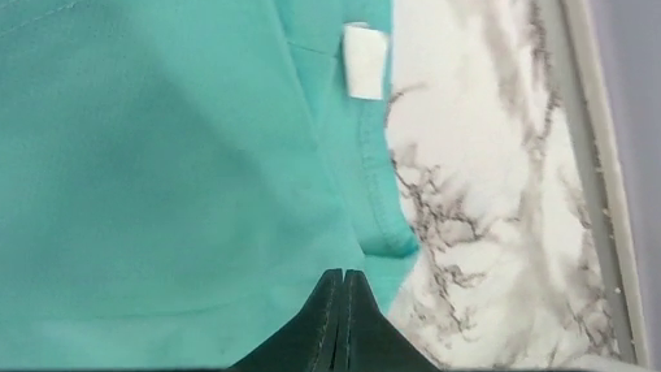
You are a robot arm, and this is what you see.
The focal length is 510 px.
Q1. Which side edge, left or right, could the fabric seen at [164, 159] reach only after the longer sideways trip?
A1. Right

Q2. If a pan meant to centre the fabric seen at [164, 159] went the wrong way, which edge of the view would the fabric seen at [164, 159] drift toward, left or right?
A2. Left

